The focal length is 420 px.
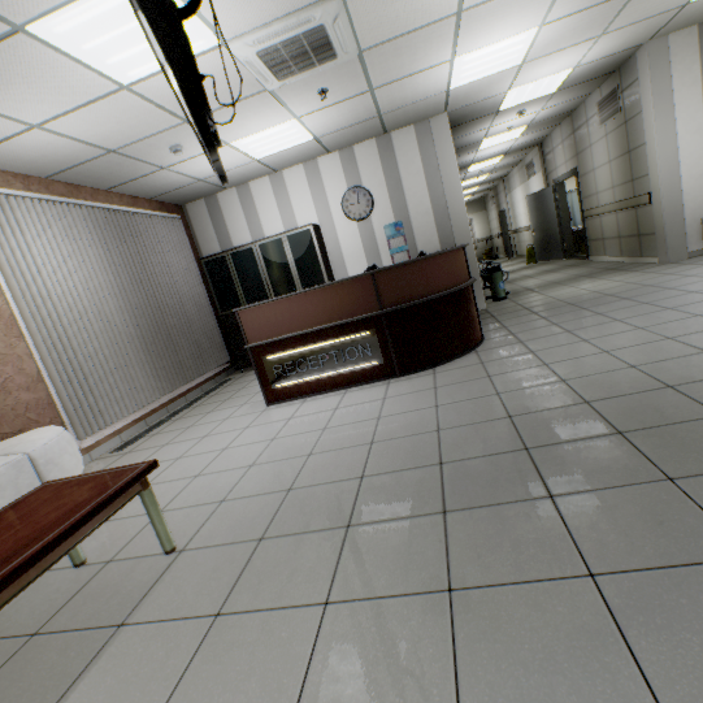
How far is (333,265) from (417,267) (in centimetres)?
364

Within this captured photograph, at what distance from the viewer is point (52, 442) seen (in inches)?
139

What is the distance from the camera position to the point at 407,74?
5136mm

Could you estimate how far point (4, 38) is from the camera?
2.90m

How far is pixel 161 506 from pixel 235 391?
11.3ft

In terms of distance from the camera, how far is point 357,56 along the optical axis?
14.5 ft

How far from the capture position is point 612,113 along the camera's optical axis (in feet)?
25.3

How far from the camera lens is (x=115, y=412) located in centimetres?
520

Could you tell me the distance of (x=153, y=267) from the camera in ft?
21.7

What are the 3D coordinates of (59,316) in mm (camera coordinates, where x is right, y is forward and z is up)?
(-3313, 4803, 385)

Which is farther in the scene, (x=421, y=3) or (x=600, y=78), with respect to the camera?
(x=600, y=78)

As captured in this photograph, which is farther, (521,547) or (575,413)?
(575,413)

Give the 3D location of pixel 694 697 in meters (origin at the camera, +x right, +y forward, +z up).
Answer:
(0.86, 0.99, -0.87)

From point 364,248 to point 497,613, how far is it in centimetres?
689

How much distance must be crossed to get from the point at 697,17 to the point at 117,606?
9201 mm

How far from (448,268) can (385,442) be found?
7.88ft

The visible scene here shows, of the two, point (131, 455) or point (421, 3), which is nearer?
point (421, 3)

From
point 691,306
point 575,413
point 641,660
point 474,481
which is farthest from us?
point 691,306

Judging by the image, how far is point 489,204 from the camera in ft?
73.5

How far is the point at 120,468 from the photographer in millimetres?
2358

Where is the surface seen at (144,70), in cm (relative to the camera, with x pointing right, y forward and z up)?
(-173, 365, 235)

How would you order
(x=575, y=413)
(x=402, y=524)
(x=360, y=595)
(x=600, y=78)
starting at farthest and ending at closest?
(x=600, y=78) > (x=575, y=413) > (x=402, y=524) > (x=360, y=595)

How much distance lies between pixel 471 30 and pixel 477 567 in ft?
17.0
